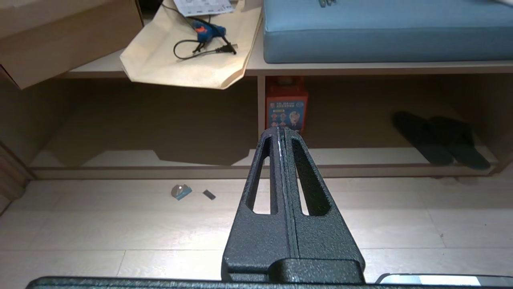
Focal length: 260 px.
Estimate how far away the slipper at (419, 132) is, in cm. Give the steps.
True span ≈ 26.3 cm
Opposite edges: (399, 111), (451, 164)
Span in the image = √((451 − 399)² + (164 − 111)²) = 74 px
Depth = focal length × true span ÷ span in the image = 260 × 26.3 ÷ 74 = 92.4 cm
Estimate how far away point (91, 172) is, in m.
0.884
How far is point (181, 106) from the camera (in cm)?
106.3
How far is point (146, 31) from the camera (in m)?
0.682
